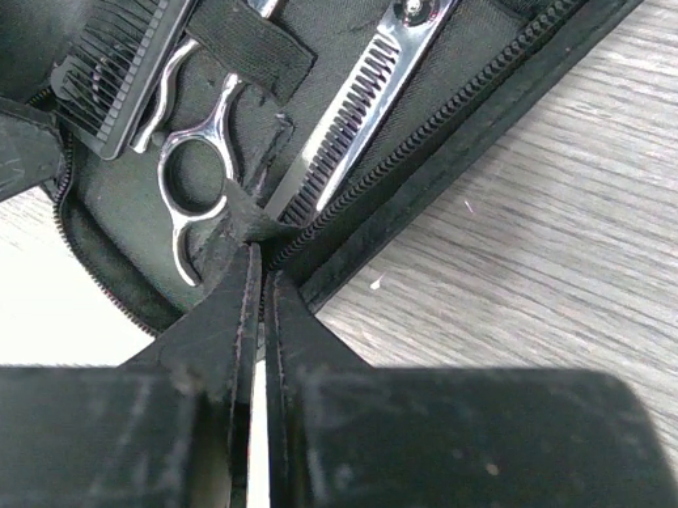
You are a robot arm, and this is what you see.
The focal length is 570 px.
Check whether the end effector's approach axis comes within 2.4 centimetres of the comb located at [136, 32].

no

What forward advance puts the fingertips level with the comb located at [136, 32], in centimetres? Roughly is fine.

Still 6 centimetres.

